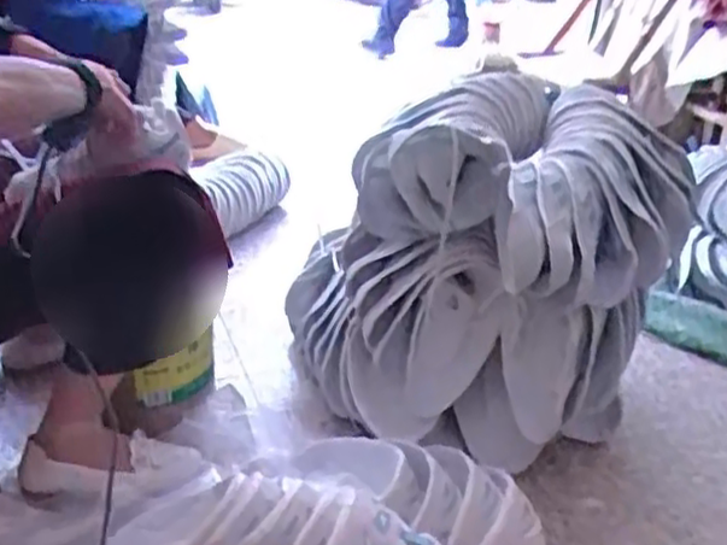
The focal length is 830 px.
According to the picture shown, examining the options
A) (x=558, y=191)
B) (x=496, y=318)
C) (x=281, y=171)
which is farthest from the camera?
(x=281, y=171)

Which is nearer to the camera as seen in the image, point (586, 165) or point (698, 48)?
point (586, 165)

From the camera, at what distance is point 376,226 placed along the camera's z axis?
1.241m

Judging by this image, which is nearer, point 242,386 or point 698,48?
point 242,386

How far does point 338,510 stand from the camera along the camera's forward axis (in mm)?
880

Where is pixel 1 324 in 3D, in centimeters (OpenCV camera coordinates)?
(-43.9, 6.4, 98.9)

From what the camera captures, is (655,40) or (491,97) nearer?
(491,97)

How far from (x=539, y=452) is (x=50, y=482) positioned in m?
0.709

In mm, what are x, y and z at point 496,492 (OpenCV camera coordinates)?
(159, 265, 1012)

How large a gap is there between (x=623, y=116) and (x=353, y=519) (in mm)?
735

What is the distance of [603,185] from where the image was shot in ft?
3.802

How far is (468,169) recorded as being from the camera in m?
1.200

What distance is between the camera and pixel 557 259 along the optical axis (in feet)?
3.420

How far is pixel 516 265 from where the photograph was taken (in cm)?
106.3

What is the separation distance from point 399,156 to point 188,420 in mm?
478

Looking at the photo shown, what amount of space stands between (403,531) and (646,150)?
2.261 ft

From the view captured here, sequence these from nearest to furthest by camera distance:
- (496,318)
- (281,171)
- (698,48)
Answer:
(496,318)
(281,171)
(698,48)

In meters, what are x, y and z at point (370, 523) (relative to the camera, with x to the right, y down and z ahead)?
(0.007, 0.262, 0.871)

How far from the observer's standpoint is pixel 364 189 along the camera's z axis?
120.1 cm

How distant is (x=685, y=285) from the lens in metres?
1.765

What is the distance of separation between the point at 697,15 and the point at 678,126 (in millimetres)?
351

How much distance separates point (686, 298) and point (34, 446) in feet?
4.209

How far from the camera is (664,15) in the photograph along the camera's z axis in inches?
102.50
